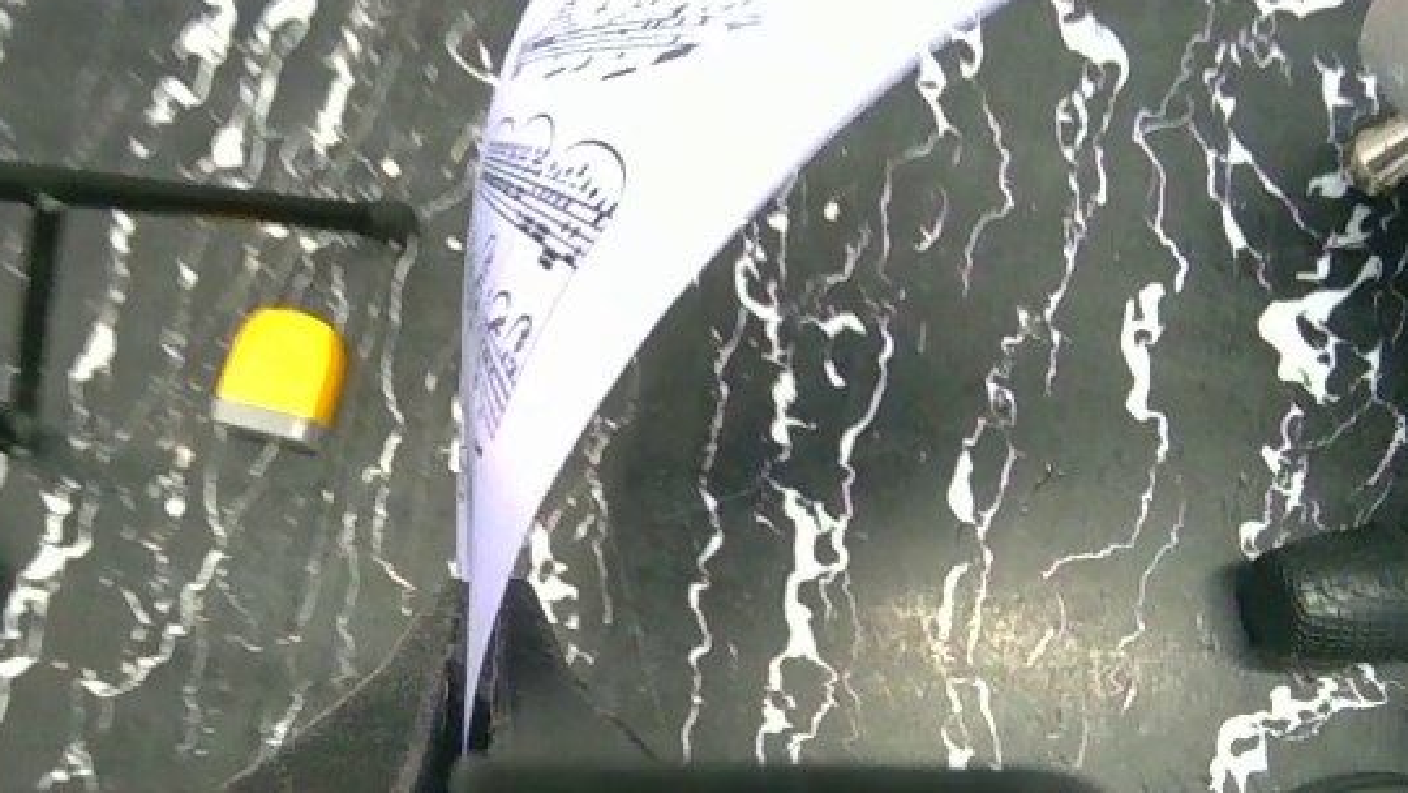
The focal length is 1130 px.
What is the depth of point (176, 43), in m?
0.53
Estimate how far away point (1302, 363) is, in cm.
40.3
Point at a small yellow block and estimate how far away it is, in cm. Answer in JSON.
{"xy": [280, 382], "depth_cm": 45.8}
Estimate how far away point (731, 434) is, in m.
0.44
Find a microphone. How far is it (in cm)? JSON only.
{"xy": [1385, 590], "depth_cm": 34.3}
